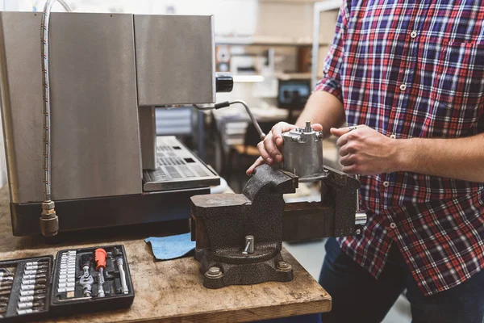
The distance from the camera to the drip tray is 1476 mm.
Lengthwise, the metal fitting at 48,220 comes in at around 58 mm.
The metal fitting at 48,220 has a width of 33 mm.
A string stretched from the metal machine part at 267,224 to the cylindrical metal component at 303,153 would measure 133 mm.
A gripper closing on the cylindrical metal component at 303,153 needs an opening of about 67 mm.
